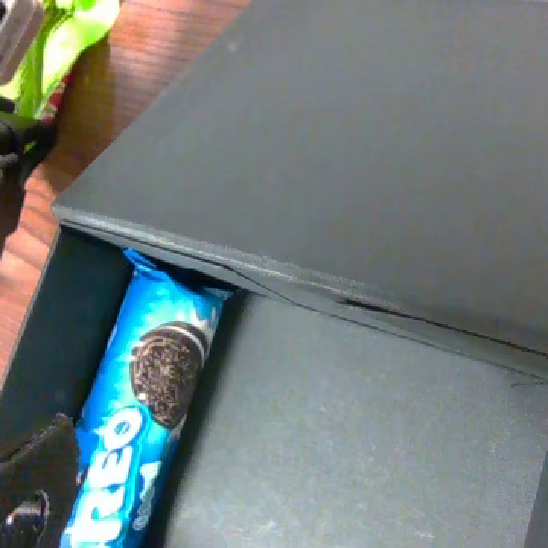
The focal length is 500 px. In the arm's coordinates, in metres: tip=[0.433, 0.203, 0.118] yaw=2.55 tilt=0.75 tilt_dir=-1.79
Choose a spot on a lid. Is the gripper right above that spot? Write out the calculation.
Lid: at (391, 154)
Going straight down, the gripper lands at: (405, 425)
Error right in the picture ~ 0.007 m (measured parallel to the ground, though from here the point appears left of the landing spot)
Error up in the picture ~ 0.100 m
Picture right, in the arm's axes = (cos(yaw), sin(yaw)) = (cos(2.55), sin(2.55)) = (-0.830, 0.558)
Picture up, in the arm's axes = (-sin(yaw), cos(yaw)) = (-0.558, -0.830)
Move = error right * picture right + error up * picture up = 0.007 * (-0.830, 0.558) + 0.100 * (-0.558, -0.830) = (-0.062, -0.079) m
New position = tip + move = (0.433, 0.203) + (-0.062, -0.079) = (0.371, 0.124) m
Length of the move = sqrt((-0.062)**2 + (-0.079)**2) = 0.100 m
Lined up (within 0.02 m)? 0.100 >= 0.02, so no
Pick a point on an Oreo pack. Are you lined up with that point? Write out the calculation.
Oreo pack: at (137, 404)
Going straight down, the gripper lands at: (405, 425)
Error right in the picture ~ -0.105 m
Error up in the picture ~ 0.008 m
Picture right, in the arm's axes = (cos(yaw), sin(yaw)) = (cos(2.55), sin(2.55)) = (-0.830, 0.558)
Picture up, in the arm's axes = (-sin(yaw), cos(yaw)) = (-0.558, -0.830)
Move = error right * picture right + error up * picture up = -0.105 * (-0.830, 0.558) + 0.008 * (-0.558, -0.830) = (0.083, -0.065) m
New position = tip + move = (0.433, 0.203) + (0.083, -0.065) = (0.516, 0.138) m
Length of the move = sqrt(0.083**2 + (-0.065)**2) = 0.105 m
Lined up (within 0.02 m)? 0.105 >= 0.02, so no
